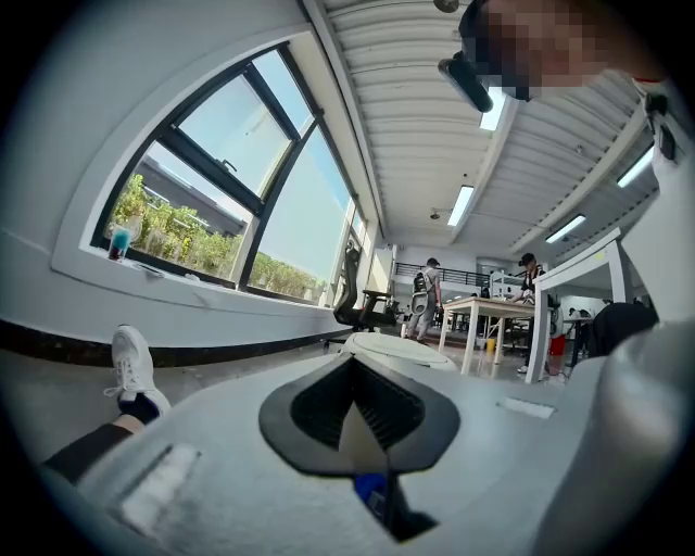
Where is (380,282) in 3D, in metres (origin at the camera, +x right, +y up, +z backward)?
(0.619, -0.200, -3.330)

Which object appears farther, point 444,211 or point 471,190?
point 444,211

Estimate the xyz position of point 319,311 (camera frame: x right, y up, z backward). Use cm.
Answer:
(-31.9, -39.8, -167.9)

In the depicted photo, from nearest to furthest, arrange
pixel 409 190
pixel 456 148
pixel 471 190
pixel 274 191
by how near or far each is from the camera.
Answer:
pixel 274 191 < pixel 456 148 < pixel 471 190 < pixel 409 190

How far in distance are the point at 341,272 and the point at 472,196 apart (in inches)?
104.72

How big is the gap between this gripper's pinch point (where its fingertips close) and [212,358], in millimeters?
954

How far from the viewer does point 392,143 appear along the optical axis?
201.7 cm

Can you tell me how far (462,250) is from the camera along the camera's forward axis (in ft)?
13.236

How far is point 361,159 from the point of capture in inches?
86.69

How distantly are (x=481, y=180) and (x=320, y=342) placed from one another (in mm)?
3205

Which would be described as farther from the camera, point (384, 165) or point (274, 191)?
point (384, 165)

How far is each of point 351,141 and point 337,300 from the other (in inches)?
95.49

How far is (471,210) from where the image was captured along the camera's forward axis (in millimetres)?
2795

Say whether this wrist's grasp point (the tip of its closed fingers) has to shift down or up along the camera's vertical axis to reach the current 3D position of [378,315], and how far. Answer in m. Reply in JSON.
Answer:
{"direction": "down", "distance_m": 0.296}

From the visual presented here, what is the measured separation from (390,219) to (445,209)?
1.400 meters

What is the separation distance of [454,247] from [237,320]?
4.857m

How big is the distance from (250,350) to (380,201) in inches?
130.76

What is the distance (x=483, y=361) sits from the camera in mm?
1842

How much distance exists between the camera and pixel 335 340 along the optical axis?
1559 mm

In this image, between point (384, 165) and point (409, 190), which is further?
point (409, 190)

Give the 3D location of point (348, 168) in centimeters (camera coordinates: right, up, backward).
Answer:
(-3.8, 168.7, -240.5)

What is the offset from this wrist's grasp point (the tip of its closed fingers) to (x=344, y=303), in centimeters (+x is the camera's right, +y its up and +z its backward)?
(-5.6, -21.2, -130.6)

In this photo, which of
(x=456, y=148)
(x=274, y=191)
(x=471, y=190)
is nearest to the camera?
(x=274, y=191)

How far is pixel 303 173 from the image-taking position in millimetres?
1623

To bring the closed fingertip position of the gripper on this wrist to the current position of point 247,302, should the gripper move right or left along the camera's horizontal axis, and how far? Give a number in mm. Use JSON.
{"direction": "left", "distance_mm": 593}

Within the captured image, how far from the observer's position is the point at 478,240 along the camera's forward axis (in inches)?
148.75

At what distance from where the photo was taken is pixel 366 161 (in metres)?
2.278
